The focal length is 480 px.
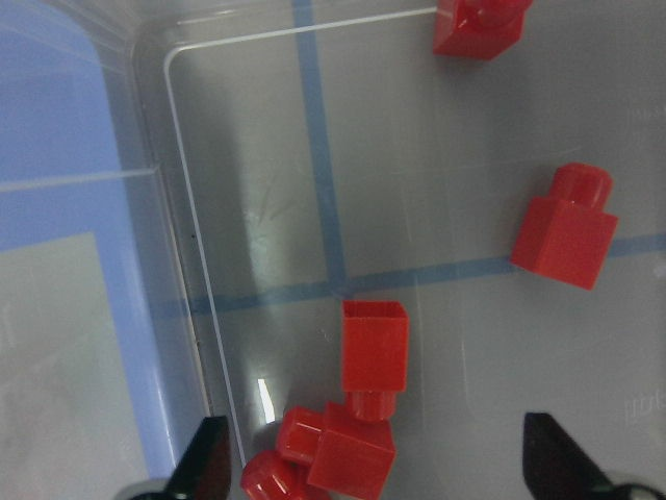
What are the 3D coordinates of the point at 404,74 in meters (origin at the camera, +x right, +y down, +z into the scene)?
(0.031, -0.080, 0.217)

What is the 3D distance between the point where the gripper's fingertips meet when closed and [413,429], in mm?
98

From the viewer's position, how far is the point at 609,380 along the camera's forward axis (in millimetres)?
250

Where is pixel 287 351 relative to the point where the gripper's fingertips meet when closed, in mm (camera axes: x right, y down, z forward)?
(-36, -8, 77)

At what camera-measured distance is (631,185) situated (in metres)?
0.232

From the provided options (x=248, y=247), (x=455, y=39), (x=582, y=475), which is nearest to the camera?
(x=582, y=475)

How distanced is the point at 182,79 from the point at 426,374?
181mm

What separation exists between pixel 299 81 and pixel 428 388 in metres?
0.161

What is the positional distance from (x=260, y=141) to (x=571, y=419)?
8.36 inches

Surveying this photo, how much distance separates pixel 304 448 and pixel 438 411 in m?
0.071

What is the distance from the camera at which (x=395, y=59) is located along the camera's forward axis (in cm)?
21.5

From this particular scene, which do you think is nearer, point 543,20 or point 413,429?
point 543,20

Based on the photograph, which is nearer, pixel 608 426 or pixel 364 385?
pixel 364 385

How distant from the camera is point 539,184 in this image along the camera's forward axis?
0.752 ft

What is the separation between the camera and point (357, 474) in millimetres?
224

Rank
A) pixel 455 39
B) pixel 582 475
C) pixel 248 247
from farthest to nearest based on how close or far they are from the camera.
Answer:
pixel 248 247, pixel 455 39, pixel 582 475

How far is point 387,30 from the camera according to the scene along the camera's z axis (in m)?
0.212

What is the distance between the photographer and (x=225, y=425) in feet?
0.468

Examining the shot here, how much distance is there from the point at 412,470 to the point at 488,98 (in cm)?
18.9

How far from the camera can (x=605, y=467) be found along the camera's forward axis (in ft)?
0.847

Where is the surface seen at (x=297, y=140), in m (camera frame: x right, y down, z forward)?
(-0.018, -0.051, 0.221)

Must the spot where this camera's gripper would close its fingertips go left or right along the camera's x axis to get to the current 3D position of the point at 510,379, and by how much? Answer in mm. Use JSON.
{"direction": "right", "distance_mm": 77}

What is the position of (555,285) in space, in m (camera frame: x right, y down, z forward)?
(0.109, 0.017, 0.239)

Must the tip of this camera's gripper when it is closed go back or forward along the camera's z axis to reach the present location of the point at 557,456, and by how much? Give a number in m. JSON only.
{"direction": "back", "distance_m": 0.039}

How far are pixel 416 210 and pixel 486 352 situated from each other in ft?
0.265

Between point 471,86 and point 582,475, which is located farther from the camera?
point 471,86

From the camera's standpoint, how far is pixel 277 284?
233mm
